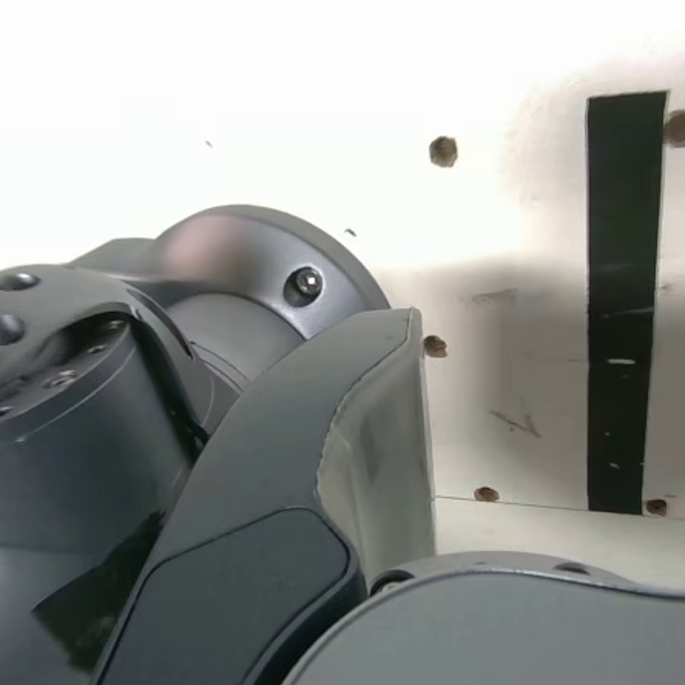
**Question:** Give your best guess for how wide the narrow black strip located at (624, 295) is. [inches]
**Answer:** 0.8

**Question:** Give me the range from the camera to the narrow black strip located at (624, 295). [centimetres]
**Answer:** 18.5

